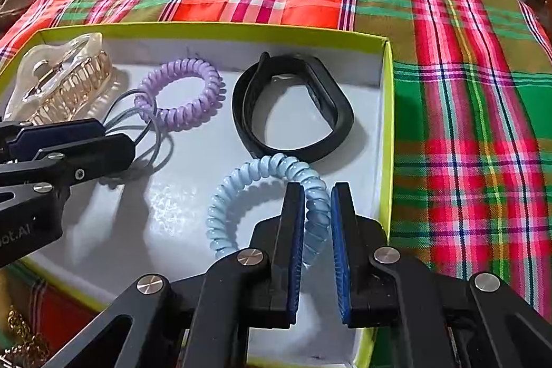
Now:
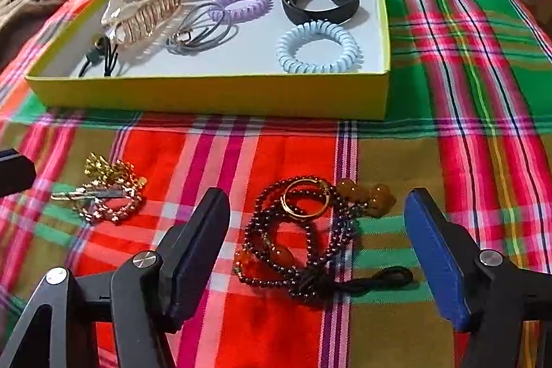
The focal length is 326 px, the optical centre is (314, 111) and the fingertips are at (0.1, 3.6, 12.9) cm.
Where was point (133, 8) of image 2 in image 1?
[34, 103]
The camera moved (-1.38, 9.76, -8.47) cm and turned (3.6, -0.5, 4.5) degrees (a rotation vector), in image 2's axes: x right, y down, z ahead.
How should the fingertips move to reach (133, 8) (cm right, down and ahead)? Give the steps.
Match in image 1: (34, 103)
Lens distortion: too large to triangulate
Depth by eye ~ 21.6 cm
Right of the camera ~ -14.2 cm
Down from the camera ~ -8.1 cm
From the fingertips = (right, down, depth) - fingertips = (-14.2, -8.1, 21.6) - (0.1, 3.6, 12.9) = (-14.3, -11.7, 8.7) cm
Would the fingertips close on that exact spot? no
